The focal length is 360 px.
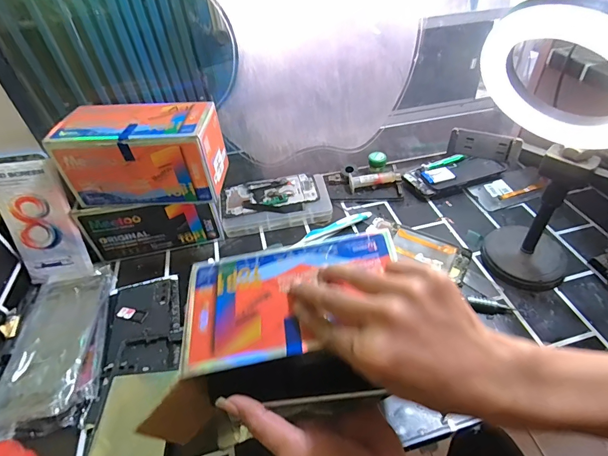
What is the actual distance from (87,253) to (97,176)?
12.6 cm

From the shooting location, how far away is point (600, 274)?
0.449m

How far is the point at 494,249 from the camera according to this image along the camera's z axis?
485 mm

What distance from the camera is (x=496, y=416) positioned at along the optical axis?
0.203m

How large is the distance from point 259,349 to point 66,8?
1.464ft

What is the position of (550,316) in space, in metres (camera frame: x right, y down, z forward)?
(0.303, 0.108, 0.421)

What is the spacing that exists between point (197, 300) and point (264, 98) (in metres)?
0.351

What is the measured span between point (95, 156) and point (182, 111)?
11.4 centimetres

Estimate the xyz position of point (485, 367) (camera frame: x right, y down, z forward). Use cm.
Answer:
(10.8, 8.2, 20.7)

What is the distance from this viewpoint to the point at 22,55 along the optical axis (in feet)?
1.441

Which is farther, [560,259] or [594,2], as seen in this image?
[560,259]

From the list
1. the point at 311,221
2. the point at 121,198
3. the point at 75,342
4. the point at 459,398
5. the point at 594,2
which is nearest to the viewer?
the point at 459,398

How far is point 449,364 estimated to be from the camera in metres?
0.203

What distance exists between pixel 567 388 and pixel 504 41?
281 mm

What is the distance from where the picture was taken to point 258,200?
58.4 centimetres

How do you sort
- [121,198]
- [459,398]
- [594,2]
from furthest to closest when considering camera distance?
[121,198] → [594,2] → [459,398]

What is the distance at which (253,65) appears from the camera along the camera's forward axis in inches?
20.13

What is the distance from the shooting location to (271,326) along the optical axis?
0.906 ft

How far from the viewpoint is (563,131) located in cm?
34.3

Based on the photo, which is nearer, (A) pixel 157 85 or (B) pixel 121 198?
(B) pixel 121 198

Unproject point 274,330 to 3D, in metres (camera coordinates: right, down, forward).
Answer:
(-0.021, 0.077, 0.274)

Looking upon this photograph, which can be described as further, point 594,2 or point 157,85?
point 157,85

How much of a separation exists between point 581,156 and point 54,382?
588mm
